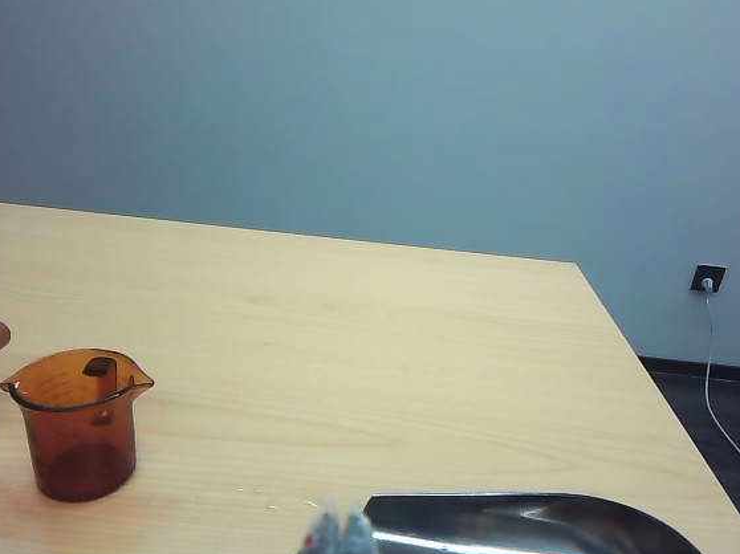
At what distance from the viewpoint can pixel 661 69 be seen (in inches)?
63.39

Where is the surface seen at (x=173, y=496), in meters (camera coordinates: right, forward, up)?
(-0.105, 0.326, -0.117)

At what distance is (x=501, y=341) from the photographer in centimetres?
52.1

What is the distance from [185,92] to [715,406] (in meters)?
1.90

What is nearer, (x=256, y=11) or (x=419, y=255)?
(x=419, y=255)

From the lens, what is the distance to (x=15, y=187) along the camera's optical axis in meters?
1.78

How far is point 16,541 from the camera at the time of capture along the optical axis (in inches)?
11.53

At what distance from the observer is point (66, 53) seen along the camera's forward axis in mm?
1618

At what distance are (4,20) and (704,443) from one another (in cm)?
225.7

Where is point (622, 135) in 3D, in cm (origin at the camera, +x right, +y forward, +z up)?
(71.3, 168.6, 39.9)

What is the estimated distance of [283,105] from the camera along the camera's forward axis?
1652mm

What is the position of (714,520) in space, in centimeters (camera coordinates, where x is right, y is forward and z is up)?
(19.8, 33.7, -14.0)

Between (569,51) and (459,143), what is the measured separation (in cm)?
37.0

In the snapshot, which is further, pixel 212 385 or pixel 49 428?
pixel 212 385

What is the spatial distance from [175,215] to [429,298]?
4.490 feet

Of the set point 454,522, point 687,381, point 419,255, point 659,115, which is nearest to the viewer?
point 454,522

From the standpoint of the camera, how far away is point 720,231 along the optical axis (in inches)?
70.41

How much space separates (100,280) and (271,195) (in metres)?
1.22

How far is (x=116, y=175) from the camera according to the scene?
68.86 inches

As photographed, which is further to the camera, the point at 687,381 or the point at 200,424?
the point at 687,381

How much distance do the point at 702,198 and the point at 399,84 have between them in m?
0.95

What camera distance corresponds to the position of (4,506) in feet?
1.02

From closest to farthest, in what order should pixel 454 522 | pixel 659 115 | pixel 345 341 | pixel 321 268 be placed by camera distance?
pixel 454 522 → pixel 345 341 → pixel 321 268 → pixel 659 115
